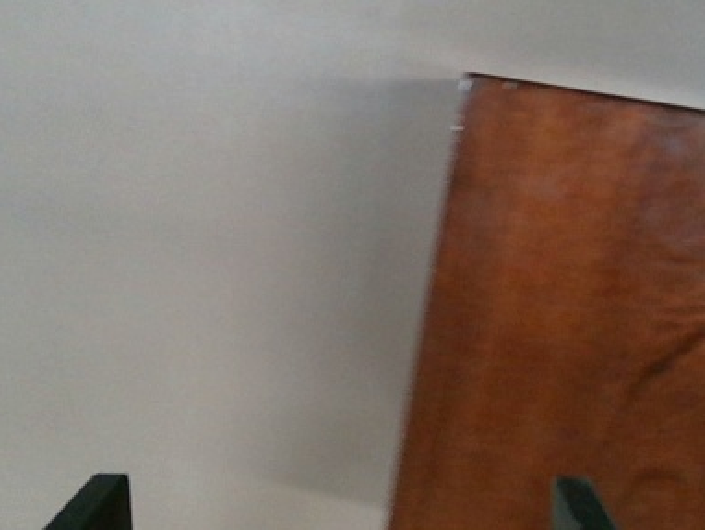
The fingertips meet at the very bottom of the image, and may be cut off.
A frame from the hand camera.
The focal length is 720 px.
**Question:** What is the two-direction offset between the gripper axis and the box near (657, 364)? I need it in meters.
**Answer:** right by 0.163 meters; down by 0.026 meters

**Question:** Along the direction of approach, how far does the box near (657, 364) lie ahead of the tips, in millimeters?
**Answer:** 237 millimeters

